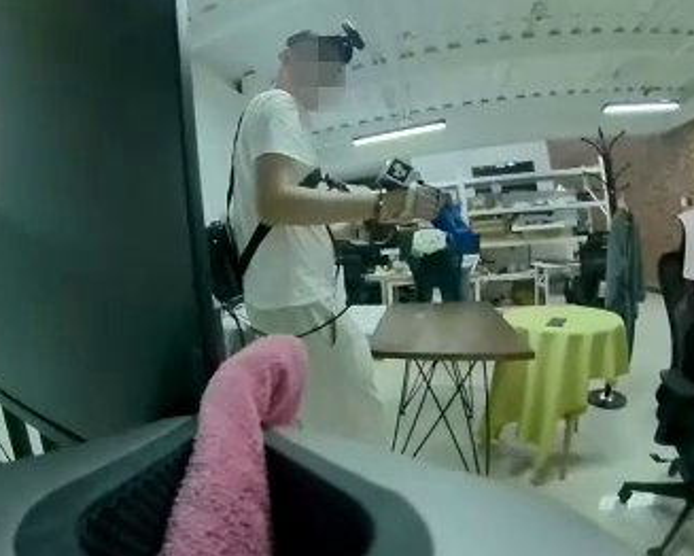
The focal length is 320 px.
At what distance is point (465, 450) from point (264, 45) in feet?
10.553

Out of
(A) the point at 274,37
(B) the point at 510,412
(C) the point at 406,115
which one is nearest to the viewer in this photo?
(B) the point at 510,412

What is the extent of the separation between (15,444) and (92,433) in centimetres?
74.4

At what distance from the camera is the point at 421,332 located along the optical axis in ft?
4.595

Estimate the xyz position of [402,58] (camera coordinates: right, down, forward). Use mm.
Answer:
(675, -2132, 2950)

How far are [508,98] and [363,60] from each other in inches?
92.13

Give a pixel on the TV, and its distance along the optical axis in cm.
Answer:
[64, 149], 11.3 cm

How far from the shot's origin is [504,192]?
4292mm

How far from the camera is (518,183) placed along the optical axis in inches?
167.77

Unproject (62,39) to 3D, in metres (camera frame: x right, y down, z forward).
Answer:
(-0.148, -0.141, 0.106)

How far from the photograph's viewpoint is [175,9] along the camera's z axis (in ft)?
0.309

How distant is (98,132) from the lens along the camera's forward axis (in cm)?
10.7

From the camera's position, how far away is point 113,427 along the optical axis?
123mm

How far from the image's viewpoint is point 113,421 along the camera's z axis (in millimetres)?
122

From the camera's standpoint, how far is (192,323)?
0.108m

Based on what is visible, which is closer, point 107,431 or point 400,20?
point 107,431

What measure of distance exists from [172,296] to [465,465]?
6.258 ft

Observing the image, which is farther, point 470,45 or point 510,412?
point 470,45
